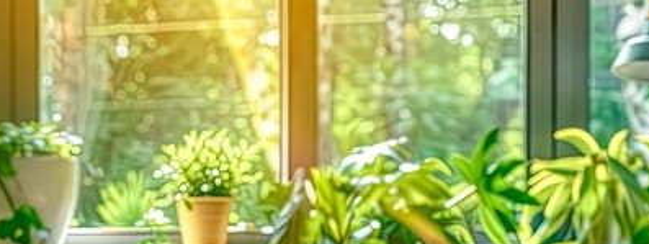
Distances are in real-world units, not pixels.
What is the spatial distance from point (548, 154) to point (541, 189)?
0.18m

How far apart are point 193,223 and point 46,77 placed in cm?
50

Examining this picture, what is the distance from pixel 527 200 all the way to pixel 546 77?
0.41 m

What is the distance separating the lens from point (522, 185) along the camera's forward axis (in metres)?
4.02

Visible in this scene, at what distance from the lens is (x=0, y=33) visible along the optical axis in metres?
3.81

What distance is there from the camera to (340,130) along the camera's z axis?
3.97 metres

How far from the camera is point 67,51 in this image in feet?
12.7

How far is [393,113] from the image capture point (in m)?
3.99

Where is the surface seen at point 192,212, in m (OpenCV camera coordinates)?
(-0.29, 0.20, 3.69)

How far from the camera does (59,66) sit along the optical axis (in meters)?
3.85

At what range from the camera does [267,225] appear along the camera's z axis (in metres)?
3.89

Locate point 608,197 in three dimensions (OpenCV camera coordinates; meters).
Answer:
(0.66, 0.17, 3.81)

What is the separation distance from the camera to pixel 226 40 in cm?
393

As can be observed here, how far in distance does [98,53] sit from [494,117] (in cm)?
97

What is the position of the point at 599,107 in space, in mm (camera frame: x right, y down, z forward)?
(685, -37, 4092)

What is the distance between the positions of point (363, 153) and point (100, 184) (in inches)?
24.7

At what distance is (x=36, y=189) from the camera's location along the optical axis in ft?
11.6

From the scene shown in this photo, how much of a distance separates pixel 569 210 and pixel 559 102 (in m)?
0.33
